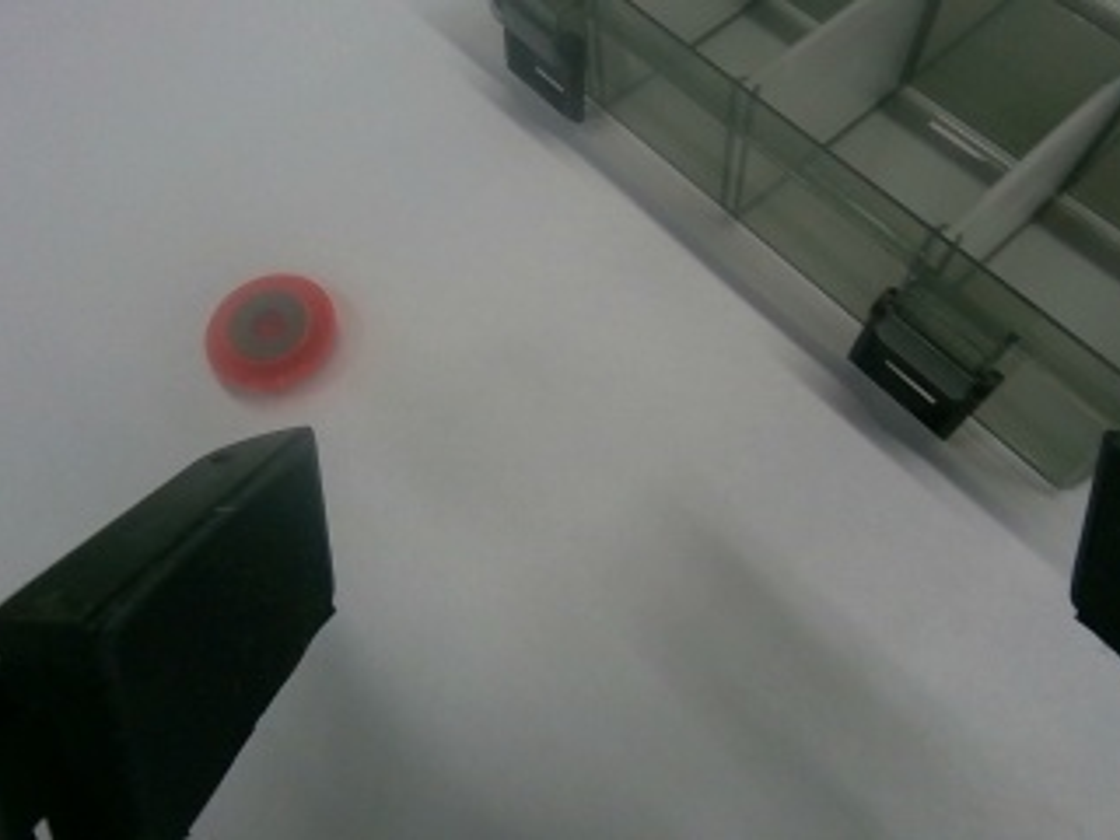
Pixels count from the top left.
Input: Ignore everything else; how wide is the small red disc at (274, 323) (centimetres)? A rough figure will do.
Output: I'd put it at 3 centimetres.
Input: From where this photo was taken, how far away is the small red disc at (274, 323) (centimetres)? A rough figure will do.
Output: Roughly 17 centimetres.
